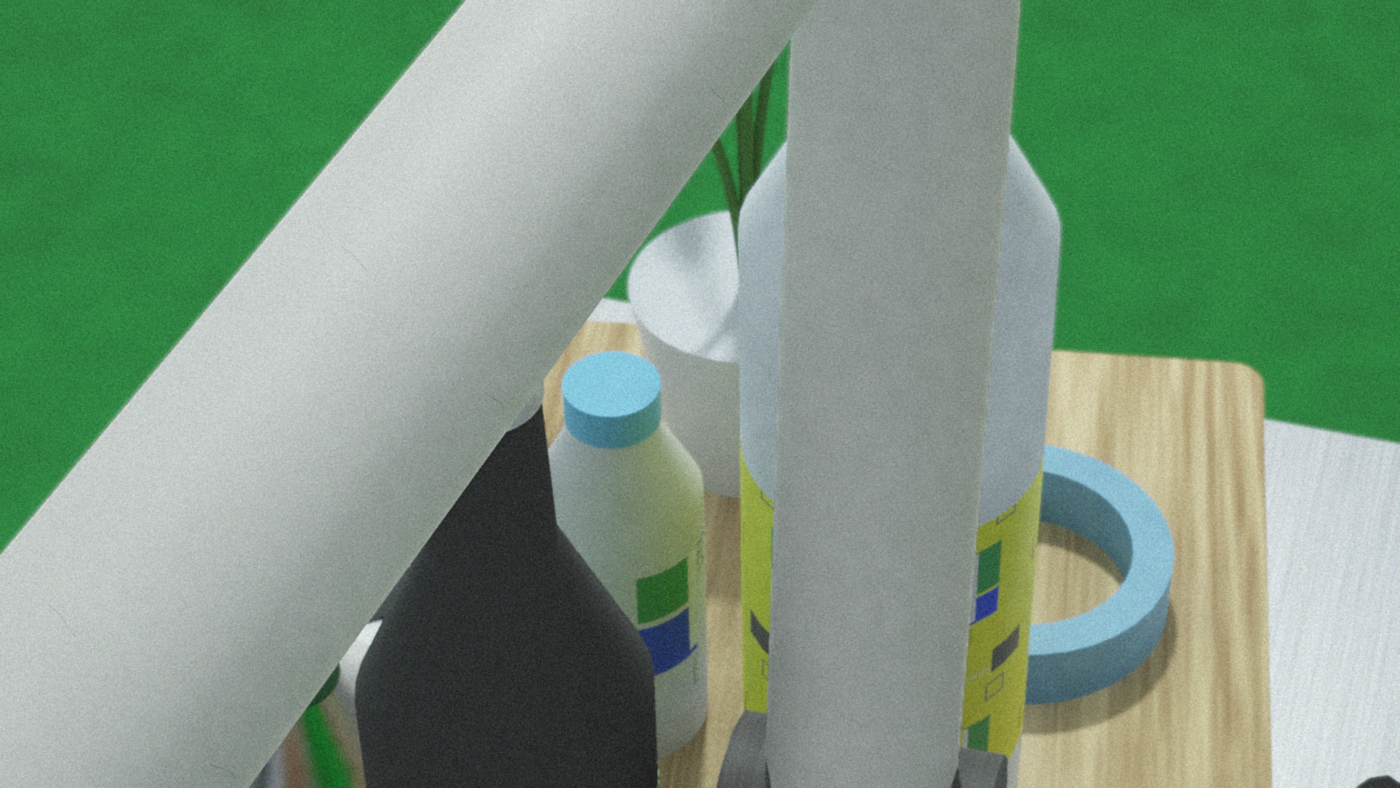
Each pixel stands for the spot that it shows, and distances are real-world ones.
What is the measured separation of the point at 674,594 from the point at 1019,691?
11.2cm

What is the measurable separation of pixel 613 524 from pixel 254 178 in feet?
5.039

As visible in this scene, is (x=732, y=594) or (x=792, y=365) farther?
(x=732, y=594)

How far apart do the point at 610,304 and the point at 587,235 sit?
69.5 cm

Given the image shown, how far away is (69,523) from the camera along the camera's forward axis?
1.394ft

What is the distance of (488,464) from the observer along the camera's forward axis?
0.703 metres

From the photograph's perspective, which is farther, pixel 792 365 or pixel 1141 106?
pixel 1141 106

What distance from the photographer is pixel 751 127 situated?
1.017 m

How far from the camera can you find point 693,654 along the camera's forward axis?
982mm

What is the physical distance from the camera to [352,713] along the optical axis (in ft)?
2.907

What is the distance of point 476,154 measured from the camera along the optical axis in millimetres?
472

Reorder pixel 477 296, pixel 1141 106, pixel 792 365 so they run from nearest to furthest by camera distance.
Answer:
pixel 477 296, pixel 792 365, pixel 1141 106

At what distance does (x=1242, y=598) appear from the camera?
1.051m

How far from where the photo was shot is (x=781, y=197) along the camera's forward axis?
814mm

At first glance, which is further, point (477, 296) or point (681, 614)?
point (681, 614)

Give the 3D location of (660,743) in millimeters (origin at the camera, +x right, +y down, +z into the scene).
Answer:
(-13, 114, 996)

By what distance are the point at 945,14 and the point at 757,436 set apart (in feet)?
0.834

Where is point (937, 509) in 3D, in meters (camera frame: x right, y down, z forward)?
(0.054, 0.026, 0.696)

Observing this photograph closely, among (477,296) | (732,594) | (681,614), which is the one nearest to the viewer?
(477,296)

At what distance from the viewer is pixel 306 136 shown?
245.8cm

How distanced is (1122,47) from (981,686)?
1.691 m

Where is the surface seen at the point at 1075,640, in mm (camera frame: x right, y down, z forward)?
(123, 81, 1004)

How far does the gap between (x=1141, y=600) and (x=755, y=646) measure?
0.164 meters
